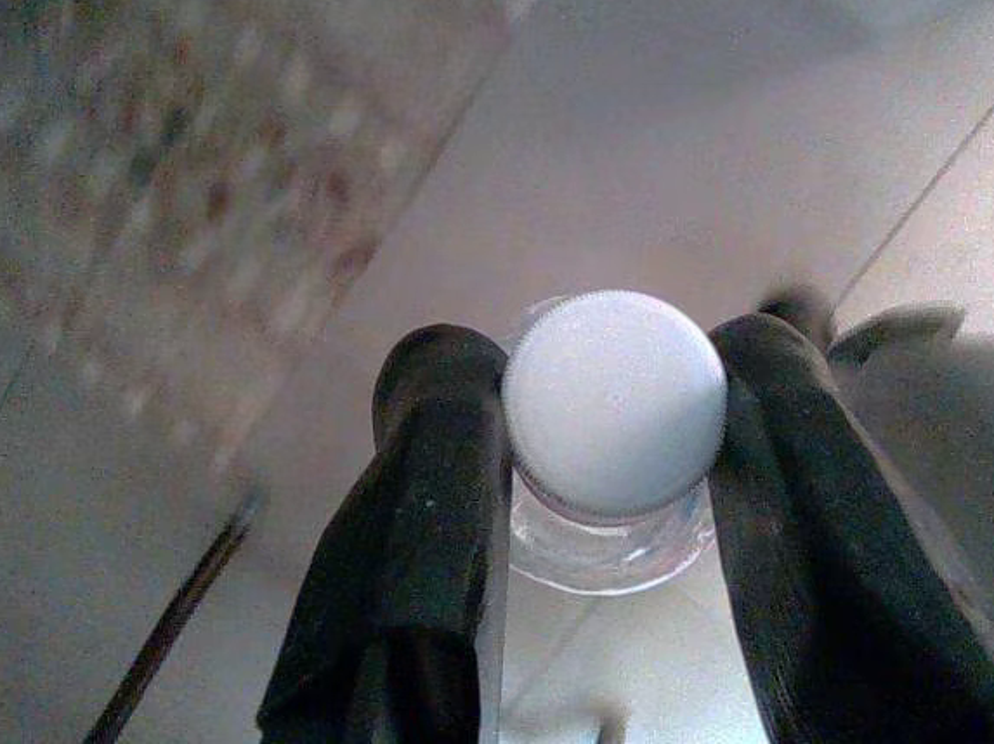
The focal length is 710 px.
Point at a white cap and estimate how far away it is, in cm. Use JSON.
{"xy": [614, 380], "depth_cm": 8.5}
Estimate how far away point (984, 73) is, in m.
0.56
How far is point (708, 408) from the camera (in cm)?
8.5
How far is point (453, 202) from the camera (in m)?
0.61
